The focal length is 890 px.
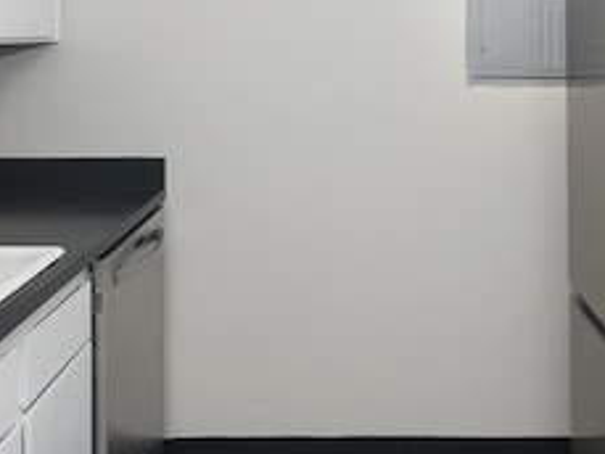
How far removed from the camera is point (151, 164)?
2947 millimetres

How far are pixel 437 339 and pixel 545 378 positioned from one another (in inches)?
14.9

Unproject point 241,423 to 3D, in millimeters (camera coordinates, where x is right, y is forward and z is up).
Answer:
(-194, 3070, -639)

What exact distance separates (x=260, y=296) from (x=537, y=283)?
0.91 metres

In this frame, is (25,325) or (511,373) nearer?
(25,325)

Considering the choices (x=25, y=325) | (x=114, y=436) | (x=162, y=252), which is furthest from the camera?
(x=162, y=252)

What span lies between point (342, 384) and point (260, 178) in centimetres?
73

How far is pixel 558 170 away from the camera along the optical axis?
2.88 metres

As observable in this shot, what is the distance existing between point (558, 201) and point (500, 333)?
1.56 feet

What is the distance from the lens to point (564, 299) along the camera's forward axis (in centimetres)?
295

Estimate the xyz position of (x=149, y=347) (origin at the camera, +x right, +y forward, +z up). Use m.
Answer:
(-0.45, 2.74, -0.35)

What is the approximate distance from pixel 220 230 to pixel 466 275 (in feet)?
2.70

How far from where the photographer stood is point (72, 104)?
9.67 ft

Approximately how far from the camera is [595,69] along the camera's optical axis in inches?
84.6

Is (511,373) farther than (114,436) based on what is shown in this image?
Yes

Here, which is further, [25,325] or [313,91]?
[313,91]

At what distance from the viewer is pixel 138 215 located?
8.43ft

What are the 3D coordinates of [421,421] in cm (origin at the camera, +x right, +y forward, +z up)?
(40, 303, -63)

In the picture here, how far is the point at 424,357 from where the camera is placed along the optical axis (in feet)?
9.85

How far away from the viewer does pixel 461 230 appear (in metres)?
2.93

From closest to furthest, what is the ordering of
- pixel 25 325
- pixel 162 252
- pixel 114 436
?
pixel 25 325, pixel 114 436, pixel 162 252

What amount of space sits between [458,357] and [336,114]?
2.94 feet

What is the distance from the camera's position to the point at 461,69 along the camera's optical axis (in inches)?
112
